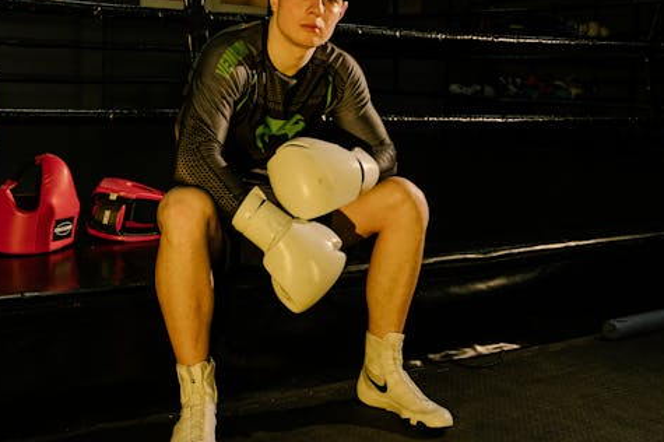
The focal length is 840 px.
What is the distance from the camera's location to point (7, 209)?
1526mm

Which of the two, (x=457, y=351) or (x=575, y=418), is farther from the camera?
(x=457, y=351)

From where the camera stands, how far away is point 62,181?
1.58 metres

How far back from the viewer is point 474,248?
72.1 inches

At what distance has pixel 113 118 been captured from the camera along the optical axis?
148 centimetres

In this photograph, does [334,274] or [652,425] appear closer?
[334,274]

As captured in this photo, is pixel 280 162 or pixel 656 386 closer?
pixel 280 162

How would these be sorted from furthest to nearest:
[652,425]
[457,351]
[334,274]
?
[457,351] > [652,425] > [334,274]

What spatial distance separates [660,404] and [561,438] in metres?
0.30

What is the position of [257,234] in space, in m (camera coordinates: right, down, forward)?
(-0.11, 0.02, 1.26)

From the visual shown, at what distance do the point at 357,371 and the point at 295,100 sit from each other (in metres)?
0.57

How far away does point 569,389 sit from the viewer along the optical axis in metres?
1.70

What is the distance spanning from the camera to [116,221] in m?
1.68

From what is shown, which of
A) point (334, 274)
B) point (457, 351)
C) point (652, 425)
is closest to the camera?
point (334, 274)

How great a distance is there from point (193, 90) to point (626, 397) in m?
1.01

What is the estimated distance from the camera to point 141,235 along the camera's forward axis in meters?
1.71

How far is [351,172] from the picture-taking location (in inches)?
51.2

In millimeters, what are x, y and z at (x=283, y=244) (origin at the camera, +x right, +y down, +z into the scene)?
(-73, 34, 1235)

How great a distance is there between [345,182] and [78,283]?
0.48 m

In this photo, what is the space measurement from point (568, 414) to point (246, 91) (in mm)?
821

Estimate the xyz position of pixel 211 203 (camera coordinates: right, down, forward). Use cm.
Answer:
(-19, -3, 132)

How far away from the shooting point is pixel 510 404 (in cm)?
160

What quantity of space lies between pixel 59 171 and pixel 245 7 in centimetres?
532
